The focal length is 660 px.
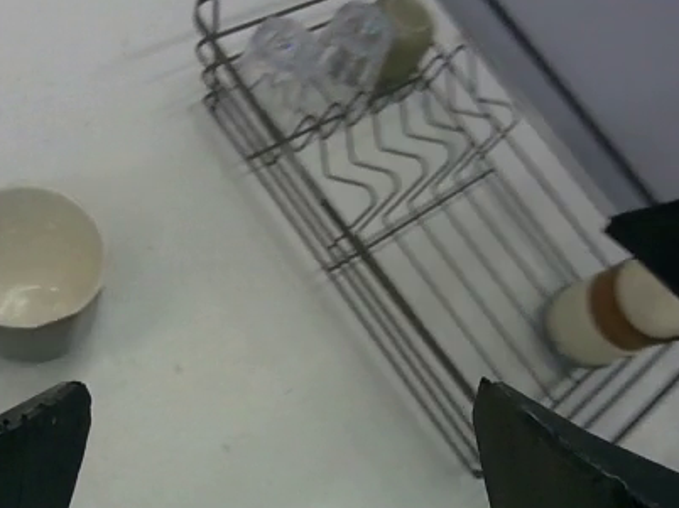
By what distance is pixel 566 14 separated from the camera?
677 mm

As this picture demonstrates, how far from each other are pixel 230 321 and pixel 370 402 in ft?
0.402

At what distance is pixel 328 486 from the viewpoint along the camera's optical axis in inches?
17.91

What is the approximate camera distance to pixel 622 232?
38.7 centimetres

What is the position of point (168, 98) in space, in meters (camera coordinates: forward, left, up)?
(0.541, 0.139, 0.125)

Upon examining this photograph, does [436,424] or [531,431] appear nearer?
[531,431]

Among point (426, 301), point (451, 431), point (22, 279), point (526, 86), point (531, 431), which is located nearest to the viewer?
point (531, 431)

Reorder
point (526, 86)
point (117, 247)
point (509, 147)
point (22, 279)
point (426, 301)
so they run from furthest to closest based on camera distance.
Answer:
point (526, 86) → point (509, 147) → point (426, 301) → point (117, 247) → point (22, 279)

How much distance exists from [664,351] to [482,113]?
0.286 m

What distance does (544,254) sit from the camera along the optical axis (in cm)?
61.9

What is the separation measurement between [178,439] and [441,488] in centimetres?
20.1

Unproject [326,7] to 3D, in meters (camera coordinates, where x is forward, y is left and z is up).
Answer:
(0.647, 0.013, 0.232)

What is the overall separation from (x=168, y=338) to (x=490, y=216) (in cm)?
31.6

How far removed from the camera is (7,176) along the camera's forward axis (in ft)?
1.525

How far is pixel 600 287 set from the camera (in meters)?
0.516

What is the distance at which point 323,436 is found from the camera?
1.542 feet

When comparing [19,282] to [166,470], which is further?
[166,470]

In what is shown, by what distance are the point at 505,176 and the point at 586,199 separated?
96mm

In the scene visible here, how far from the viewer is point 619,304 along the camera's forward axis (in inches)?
19.52

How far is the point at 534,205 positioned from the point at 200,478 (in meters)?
0.402

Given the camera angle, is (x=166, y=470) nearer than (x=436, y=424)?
Yes

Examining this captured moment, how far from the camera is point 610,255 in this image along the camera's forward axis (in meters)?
0.650

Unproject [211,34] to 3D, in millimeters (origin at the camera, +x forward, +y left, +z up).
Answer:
(484, 92, 156)
